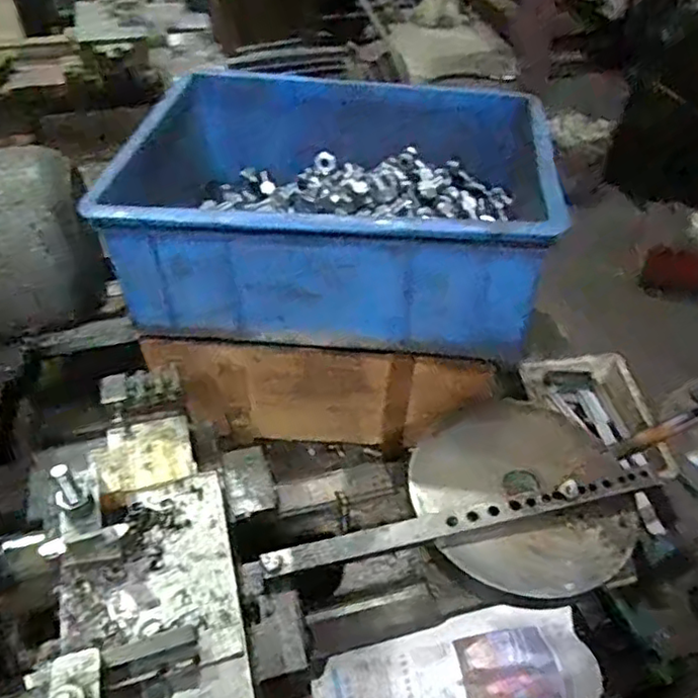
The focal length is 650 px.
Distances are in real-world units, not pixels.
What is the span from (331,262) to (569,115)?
213.4 centimetres

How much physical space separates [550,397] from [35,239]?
577mm

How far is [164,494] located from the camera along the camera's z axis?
48.3cm

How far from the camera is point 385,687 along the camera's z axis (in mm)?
545

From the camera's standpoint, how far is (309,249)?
0.551 m

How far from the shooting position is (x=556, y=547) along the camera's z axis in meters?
0.519

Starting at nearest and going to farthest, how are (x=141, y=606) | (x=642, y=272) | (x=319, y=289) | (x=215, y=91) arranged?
(x=141, y=606), (x=319, y=289), (x=215, y=91), (x=642, y=272)

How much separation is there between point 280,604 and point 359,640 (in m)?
0.070

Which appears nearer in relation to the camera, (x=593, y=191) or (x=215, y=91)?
(x=215, y=91)

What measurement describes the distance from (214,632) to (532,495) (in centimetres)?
27.4

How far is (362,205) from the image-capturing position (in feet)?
2.175

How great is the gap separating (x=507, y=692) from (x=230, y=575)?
0.278 meters

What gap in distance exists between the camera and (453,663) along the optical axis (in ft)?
1.819

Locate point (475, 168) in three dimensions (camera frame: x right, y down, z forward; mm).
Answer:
(145, -206, 744)

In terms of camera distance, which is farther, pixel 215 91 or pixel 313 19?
pixel 313 19

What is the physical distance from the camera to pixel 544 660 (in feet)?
1.847

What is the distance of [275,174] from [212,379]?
28.4 centimetres

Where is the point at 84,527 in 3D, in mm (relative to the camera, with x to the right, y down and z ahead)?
(-175, 118, 431)

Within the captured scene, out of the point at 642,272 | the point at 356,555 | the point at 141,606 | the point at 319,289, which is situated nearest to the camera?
the point at 141,606

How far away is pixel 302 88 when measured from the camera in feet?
2.438

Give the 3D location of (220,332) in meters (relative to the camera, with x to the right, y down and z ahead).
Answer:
(-0.125, -0.016, 0.632)

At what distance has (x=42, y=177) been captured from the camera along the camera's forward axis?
24.80 inches

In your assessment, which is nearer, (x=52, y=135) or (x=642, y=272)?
(x=52, y=135)
